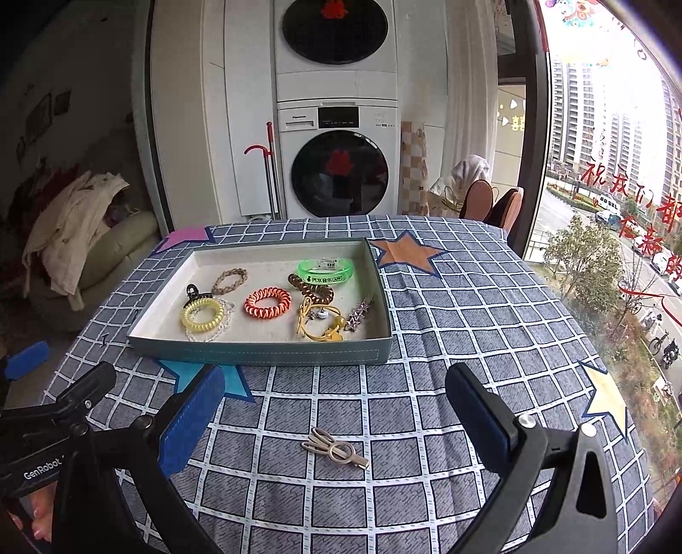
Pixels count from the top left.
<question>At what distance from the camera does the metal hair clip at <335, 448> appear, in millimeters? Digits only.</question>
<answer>175</answer>
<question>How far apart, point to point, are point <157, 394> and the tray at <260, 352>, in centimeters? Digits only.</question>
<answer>12.5</answer>
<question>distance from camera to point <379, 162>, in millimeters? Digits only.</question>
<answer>1204</answer>
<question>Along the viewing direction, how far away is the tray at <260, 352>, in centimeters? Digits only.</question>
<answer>23.1</answer>
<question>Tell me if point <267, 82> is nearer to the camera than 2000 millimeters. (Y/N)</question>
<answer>Y</answer>
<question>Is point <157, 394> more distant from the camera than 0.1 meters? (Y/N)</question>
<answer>Y</answer>
